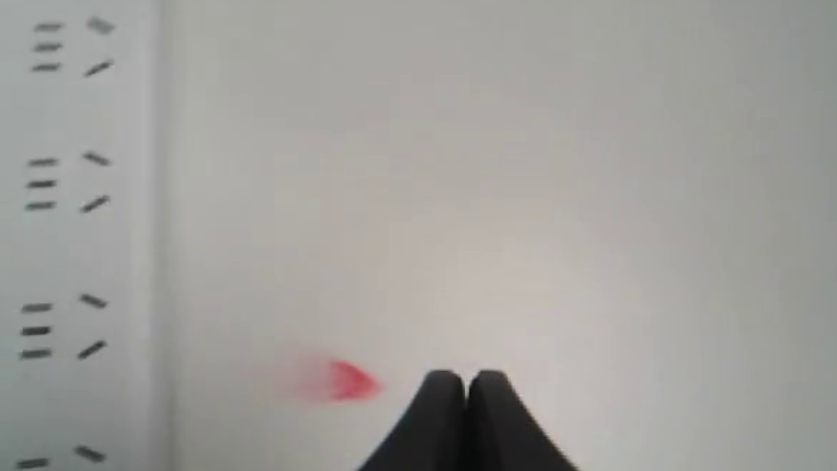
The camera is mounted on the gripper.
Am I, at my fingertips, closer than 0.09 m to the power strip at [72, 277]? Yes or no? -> no
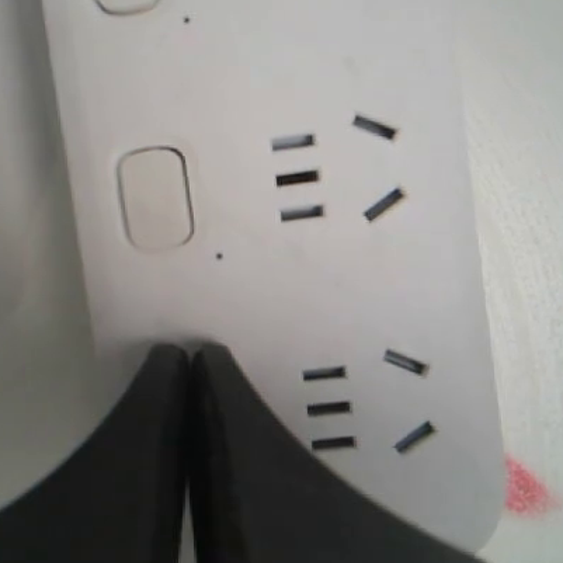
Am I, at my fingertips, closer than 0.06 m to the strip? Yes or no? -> yes
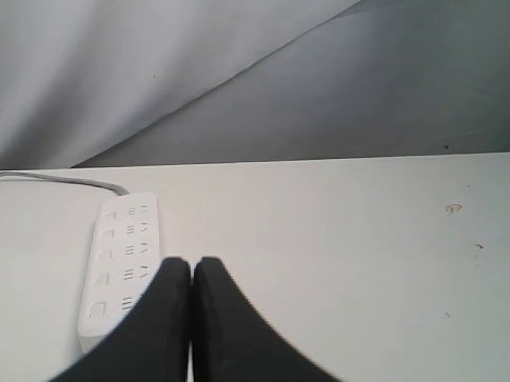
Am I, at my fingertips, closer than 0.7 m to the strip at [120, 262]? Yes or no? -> yes
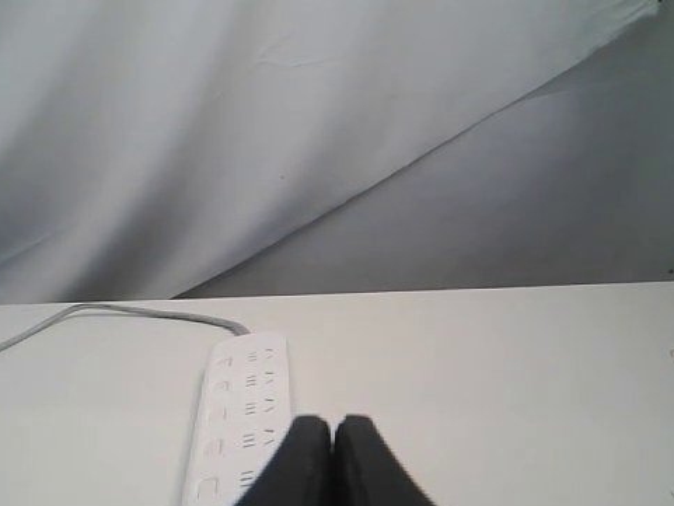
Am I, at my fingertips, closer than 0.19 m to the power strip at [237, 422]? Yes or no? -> no
